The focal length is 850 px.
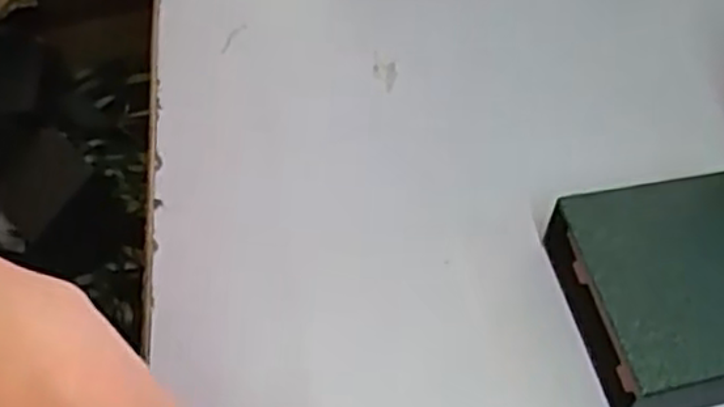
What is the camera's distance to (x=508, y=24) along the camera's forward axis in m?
0.576

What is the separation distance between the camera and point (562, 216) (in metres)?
0.376

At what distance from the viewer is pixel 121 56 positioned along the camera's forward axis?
1.068 meters

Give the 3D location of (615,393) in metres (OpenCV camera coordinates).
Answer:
(0.106, 0.079, 0.353)

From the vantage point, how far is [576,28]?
57.8 cm

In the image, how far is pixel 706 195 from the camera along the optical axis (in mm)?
374

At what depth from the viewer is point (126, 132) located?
99.5 centimetres

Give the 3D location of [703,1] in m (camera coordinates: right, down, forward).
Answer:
(0.222, -0.131, 0.536)

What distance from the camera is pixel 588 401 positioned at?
0.356 m

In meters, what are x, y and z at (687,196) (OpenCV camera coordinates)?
(0.147, -0.003, 0.374)

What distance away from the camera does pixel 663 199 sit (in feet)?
1.228

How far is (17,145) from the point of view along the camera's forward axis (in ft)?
2.770
